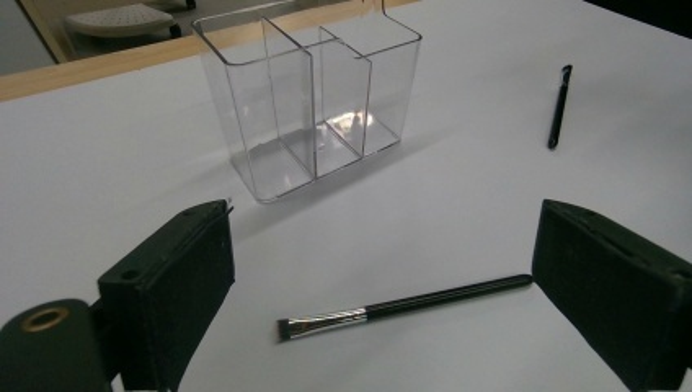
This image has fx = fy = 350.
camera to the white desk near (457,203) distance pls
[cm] Roughly 24.5 cm
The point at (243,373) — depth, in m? Roughly 0.168 m
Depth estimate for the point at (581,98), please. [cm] Roughly 34.1 cm
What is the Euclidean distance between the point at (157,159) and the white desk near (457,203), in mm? Roughly 223 mm
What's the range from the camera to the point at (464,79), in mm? Roughly 359 mm
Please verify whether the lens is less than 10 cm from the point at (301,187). No
